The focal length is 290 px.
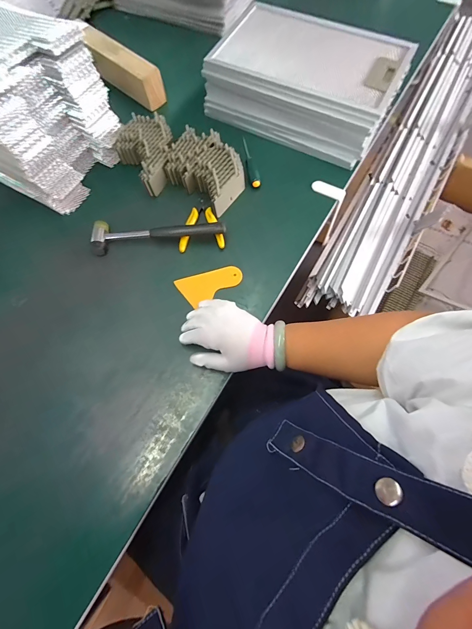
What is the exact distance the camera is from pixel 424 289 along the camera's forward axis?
0.754 metres

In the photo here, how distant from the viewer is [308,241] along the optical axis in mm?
525

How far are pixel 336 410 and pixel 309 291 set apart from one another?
17.11 inches

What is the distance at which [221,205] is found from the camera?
0.528 m

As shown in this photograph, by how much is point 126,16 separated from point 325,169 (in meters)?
0.725

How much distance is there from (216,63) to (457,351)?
626mm

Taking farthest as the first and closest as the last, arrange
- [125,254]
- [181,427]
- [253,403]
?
[125,254], [253,403], [181,427]

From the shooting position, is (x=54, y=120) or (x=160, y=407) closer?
(x=160, y=407)

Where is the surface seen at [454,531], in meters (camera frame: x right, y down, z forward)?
(0.107, 0.106, 0.141)

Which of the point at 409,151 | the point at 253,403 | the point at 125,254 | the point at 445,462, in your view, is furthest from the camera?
the point at 409,151

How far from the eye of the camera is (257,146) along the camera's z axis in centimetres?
57.8

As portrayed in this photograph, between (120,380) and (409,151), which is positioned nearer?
(120,380)

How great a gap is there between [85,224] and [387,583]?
615mm

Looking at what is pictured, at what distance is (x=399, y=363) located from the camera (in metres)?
0.246

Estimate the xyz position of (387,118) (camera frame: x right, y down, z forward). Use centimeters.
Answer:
(30.6, -39.8, 58.3)

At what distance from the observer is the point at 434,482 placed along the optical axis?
0.158 m

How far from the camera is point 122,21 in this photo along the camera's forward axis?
77.0 centimetres

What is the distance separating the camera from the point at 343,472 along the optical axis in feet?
0.637

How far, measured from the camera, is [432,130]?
0.772 m

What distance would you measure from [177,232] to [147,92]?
1.125 feet

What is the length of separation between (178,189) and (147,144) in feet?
0.307

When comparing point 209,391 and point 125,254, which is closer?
point 209,391

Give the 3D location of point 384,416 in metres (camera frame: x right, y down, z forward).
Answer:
(0.109, 0.075, 0.211)
